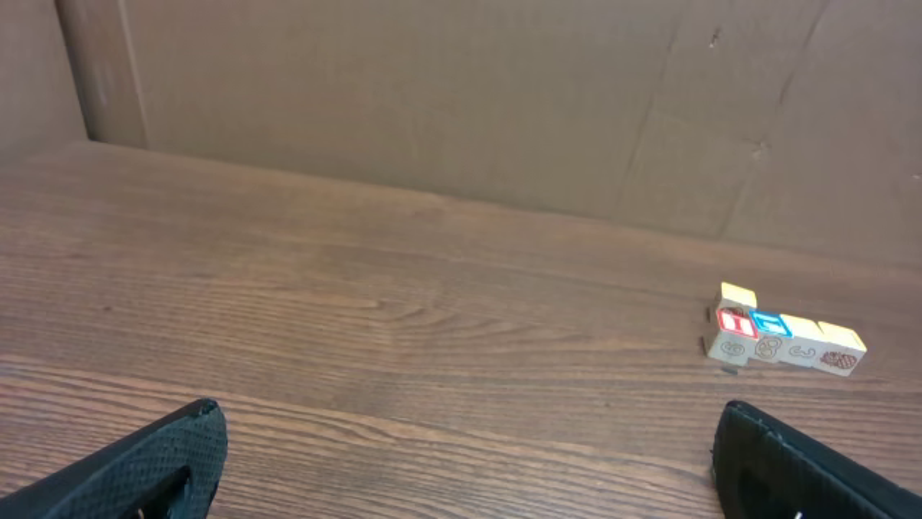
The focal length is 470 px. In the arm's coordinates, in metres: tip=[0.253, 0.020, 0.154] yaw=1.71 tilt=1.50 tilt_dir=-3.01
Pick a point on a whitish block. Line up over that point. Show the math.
Whitish block: pixel (846, 351)
Where the gripper would land: below the image
Error right in the image ≈ 0.343 m
Error up in the image ≈ 0.234 m
Image right, in the arm's axes = (cos(yaw), sin(yaw)) = (cos(1.71), sin(1.71)) = (-0.139, 0.990)
Image up, in the arm's axes = (-sin(yaw), cos(yaw)) = (-0.990, -0.139)
Move = error right × image right + error up × image up = 0.343 × (-0.139, 0.990) + 0.234 × (-0.990, -0.139) = (-0.279, 0.307) m
New position = tip + move = (0.253, 0.020) + (-0.279, 0.307) = (-0.026, 0.327) m
Distance to move = √((-0.279)² + 0.307²) = 0.415 m
Lined up before moving (within 0.02 m)? 0.415 ≥ 0.02, so no
